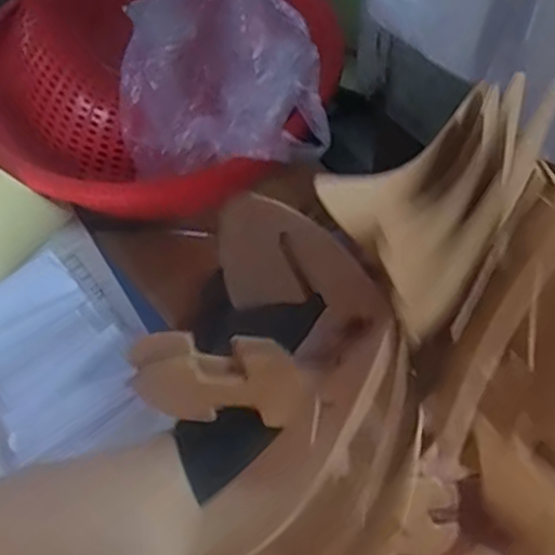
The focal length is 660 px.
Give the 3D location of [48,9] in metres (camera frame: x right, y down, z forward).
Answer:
(-0.236, -0.275, 0.662)

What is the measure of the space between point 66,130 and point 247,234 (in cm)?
36.7

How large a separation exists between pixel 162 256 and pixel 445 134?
50.1 cm

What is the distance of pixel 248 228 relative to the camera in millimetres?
346

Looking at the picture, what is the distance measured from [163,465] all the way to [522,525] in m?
0.151

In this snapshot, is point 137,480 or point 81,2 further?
point 81,2

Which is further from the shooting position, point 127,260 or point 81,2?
point 127,260

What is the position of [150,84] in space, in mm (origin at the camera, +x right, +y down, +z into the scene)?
(-109, -165, 557)

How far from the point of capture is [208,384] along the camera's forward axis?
0.933 feet

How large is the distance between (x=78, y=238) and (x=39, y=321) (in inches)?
4.57

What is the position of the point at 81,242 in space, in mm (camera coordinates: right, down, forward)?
(-208, -37, 699)

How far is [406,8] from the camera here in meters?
0.377

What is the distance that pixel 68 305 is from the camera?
0.620 meters

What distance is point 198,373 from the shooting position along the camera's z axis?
28.5 cm

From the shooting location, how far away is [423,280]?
0.205 metres

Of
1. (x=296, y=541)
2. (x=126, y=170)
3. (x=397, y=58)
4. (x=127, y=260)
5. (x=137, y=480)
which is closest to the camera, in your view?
(x=296, y=541)

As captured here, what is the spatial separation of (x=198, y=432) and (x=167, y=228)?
0.442m

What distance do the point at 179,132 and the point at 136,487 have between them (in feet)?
1.310

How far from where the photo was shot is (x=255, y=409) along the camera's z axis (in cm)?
28.3

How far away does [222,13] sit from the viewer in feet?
1.793

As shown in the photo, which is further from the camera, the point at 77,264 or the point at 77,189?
the point at 77,264

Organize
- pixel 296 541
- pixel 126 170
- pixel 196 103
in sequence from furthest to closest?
1. pixel 126 170
2. pixel 196 103
3. pixel 296 541

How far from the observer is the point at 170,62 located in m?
0.553
